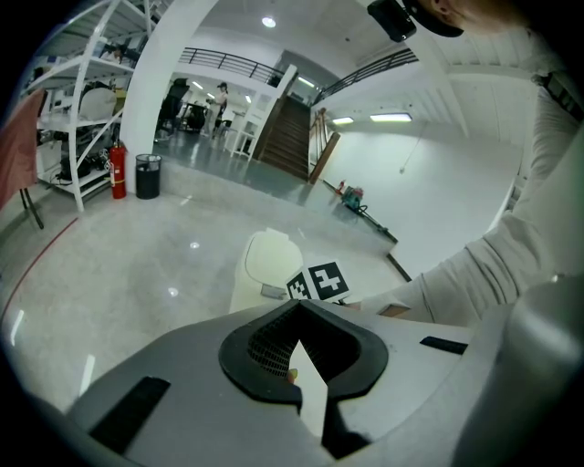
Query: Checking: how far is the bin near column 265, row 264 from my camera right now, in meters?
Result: 0.403m
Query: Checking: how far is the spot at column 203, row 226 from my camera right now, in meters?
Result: 0.919m
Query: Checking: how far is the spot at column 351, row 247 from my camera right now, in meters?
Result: 1.866m
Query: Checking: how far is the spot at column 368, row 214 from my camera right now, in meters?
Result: 2.895m
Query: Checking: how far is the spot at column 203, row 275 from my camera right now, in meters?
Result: 0.638m
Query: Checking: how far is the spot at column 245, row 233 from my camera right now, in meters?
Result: 1.093m
